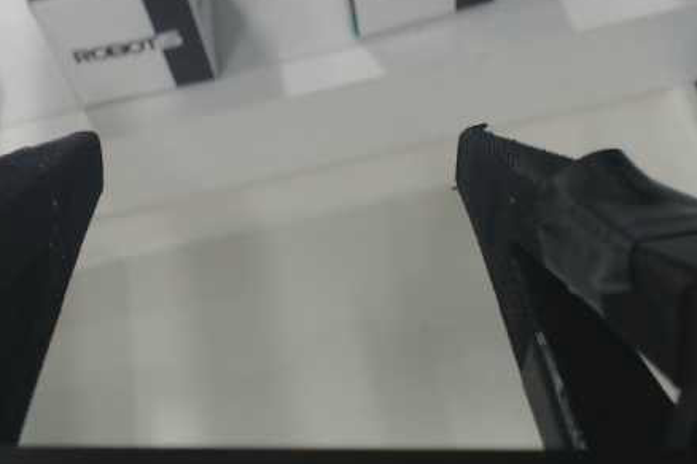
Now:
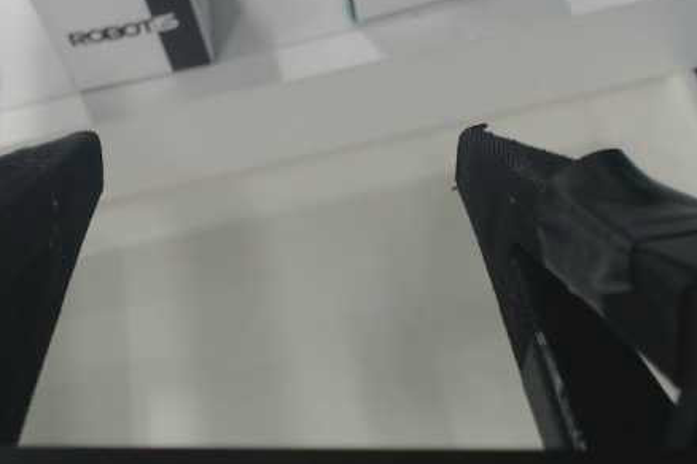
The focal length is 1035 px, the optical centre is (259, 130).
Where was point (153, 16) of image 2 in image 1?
[157, 34]
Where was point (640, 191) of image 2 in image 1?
on the gripper
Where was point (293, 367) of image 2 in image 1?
[297, 379]
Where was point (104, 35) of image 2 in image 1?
[108, 52]
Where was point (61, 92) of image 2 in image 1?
[65, 107]
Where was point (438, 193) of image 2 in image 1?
[439, 202]
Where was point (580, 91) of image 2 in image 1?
[581, 103]
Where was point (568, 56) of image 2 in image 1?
[570, 70]
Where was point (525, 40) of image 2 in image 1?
[527, 55]
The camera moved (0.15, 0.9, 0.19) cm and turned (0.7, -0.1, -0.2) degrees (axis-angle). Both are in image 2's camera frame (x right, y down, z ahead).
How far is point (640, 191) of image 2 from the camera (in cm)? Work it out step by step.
In image 1: it moves with the camera, so can't triangulate
Estimated depth ≈ 11.5 cm
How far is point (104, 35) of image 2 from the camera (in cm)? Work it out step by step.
In image 1: (108, 52)
Lens distortion: small
Without the rotation = (108, 52) rotated by (-0.7, 0.1, 0.2) degrees = (110, 64)
Shift in y = 64 - 35 = 29 px
Pixels from centre = 64 - 130 = -66 px
Depth = (focal length × move down - pixels from centre × move ahead) / shift = (1035 × 0.9 - (-66) × 0.19) / 29 = (931.5 - (-12.54)) / 29 = 944.04 / 29 = 32.6 cm
